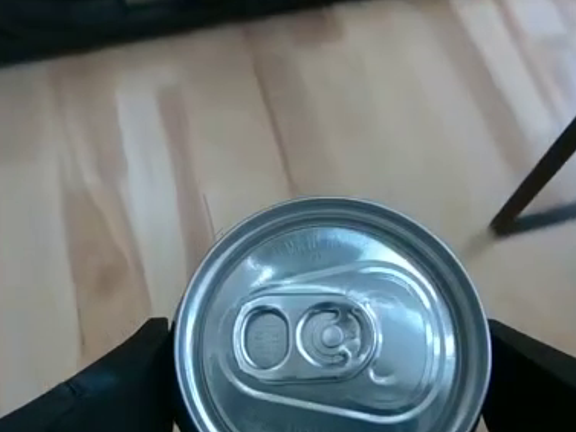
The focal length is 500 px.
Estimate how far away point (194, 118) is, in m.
0.335
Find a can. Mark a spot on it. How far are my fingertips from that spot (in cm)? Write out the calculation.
Where the fingertips would meet: at (341, 346), depth ~ 10.9 cm
Can: at (332, 336), depth ~ 8.9 cm
Ahead = object depth - fingertip depth = 8.9 - 10.9 = -2.0 cm
Right of the fingertips ~ -0.4 cm
Down from the fingertips ~ -0.5 cm
Distance = sqrt(ahead**2 + right**2 + down**2) = sqrt((-2.0)**2 + (-0.4)**2 + (-0.5)**2) = 2.1 cm
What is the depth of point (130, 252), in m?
0.295
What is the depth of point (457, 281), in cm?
9.4
